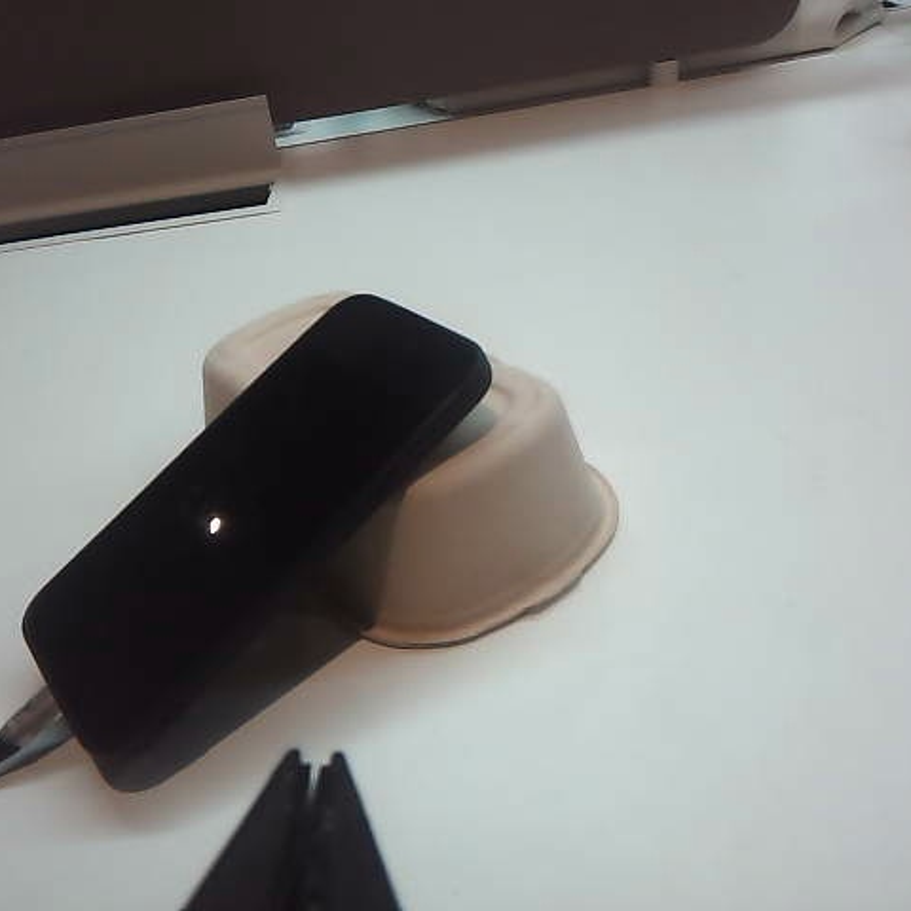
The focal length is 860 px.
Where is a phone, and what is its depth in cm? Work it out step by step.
Pixel: (179, 625)
Endpoints: (76, 733), (473, 344)
Apparent size = sqrt((473 - 76)^2 + (733 - 344)^2) = 556 px
Actual size: about 16.2 cm
Depth = focal length * actual size / apparent size = 860 * 16.2 / 556 = 25.1 cm
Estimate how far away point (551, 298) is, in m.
0.45
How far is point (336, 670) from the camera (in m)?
0.27
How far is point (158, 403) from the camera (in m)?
0.43
